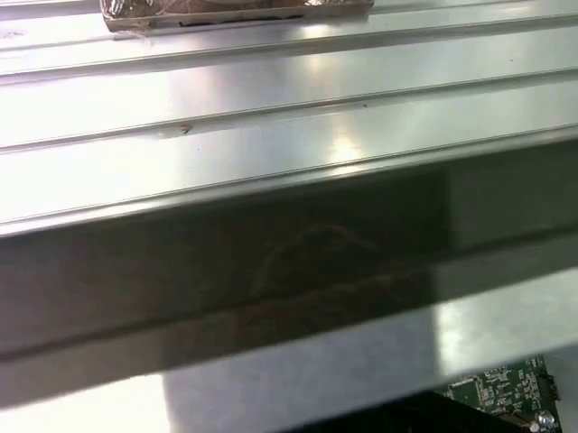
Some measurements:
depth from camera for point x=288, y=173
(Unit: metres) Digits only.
0.205
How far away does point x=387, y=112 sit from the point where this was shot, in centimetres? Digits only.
22.0
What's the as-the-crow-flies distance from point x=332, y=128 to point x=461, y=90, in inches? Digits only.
3.6
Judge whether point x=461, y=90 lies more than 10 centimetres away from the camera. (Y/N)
Y.
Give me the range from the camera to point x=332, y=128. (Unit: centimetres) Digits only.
21.3
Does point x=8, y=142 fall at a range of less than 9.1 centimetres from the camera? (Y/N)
N.
